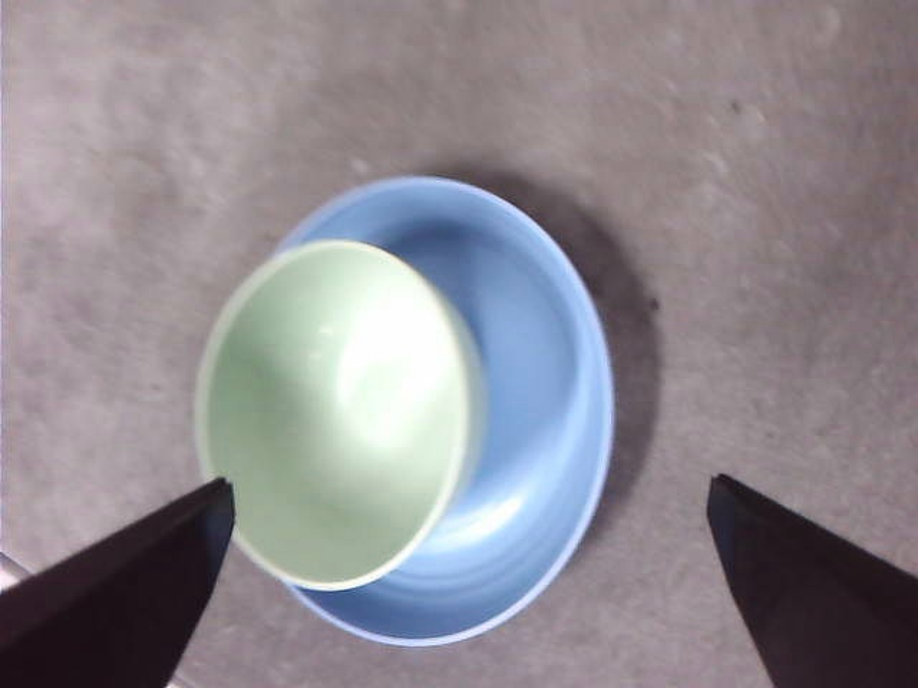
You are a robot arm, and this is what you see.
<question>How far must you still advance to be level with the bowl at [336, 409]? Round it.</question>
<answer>7 inches</answer>
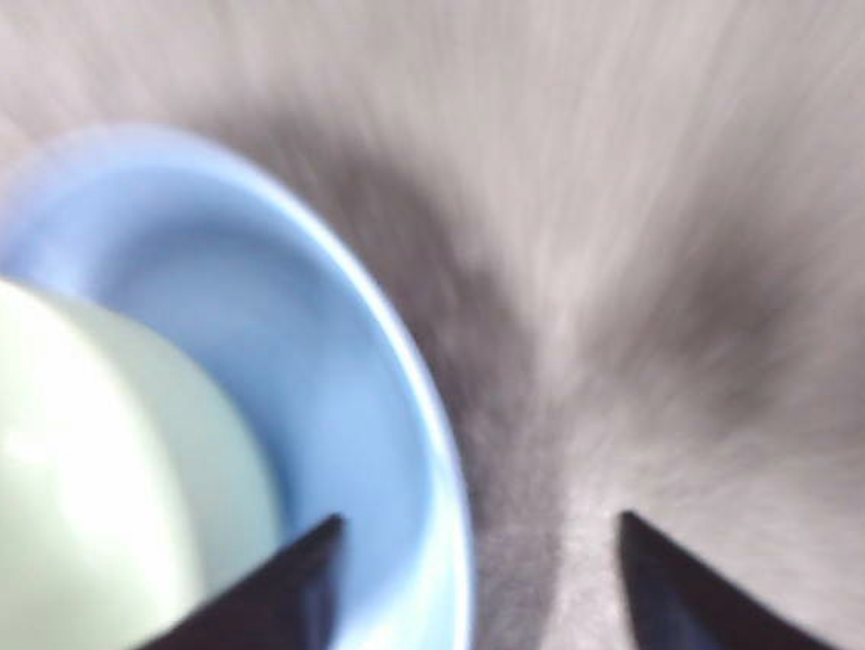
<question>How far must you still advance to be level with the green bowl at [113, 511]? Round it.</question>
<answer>2 inches</answer>
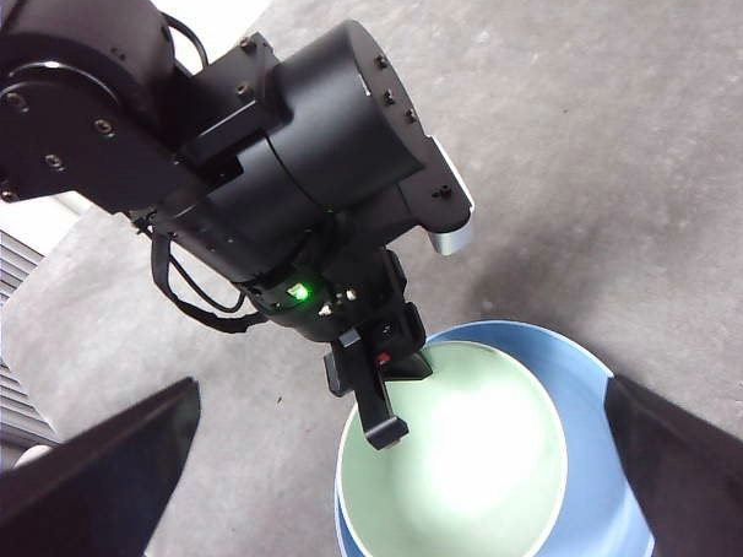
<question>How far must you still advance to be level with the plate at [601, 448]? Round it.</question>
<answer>7 inches</answer>
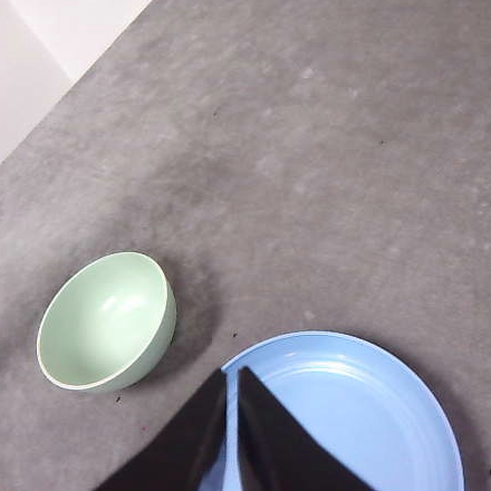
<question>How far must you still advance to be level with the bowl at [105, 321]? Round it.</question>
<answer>14 inches</answer>
